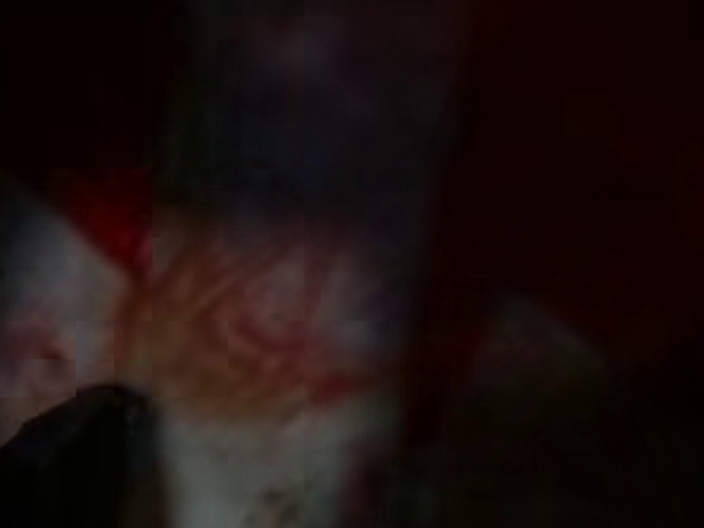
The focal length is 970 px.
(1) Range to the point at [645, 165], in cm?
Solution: That's 10.4 cm.
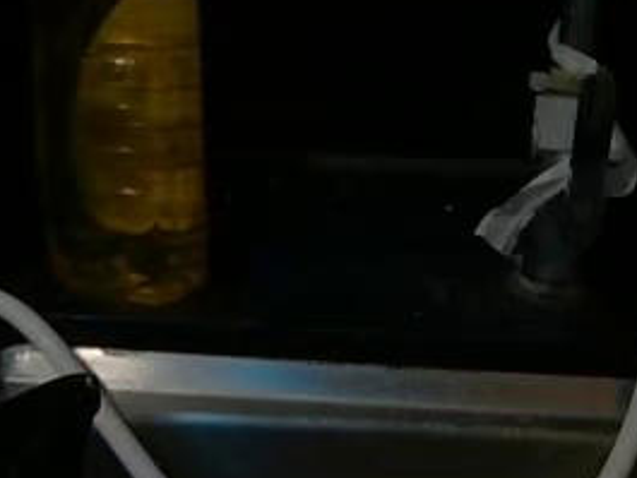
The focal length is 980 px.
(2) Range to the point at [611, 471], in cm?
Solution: That's 39.7 cm.
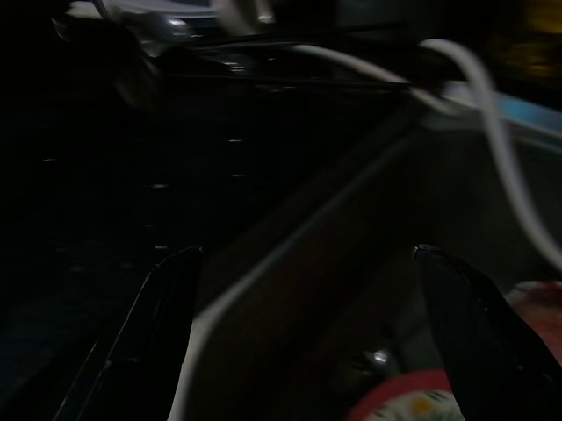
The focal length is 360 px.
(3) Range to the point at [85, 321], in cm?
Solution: That's 15.0 cm.
